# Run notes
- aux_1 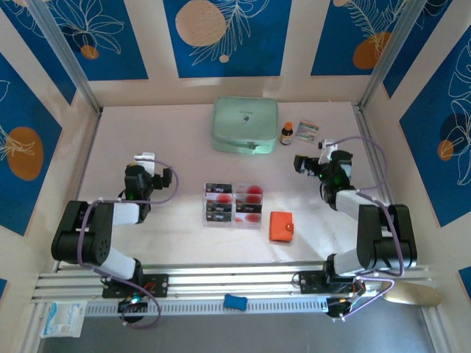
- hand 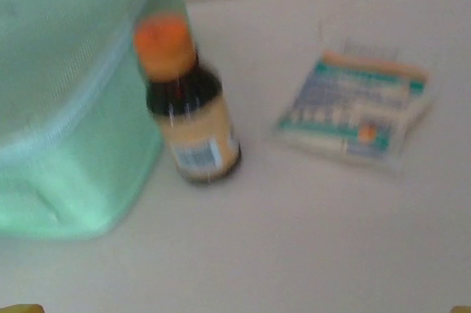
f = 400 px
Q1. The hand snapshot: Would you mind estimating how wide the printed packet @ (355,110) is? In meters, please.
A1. 0.079m.

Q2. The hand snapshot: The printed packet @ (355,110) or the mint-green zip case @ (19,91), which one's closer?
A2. The mint-green zip case.

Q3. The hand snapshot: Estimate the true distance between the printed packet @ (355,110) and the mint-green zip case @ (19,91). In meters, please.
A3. 0.197m.

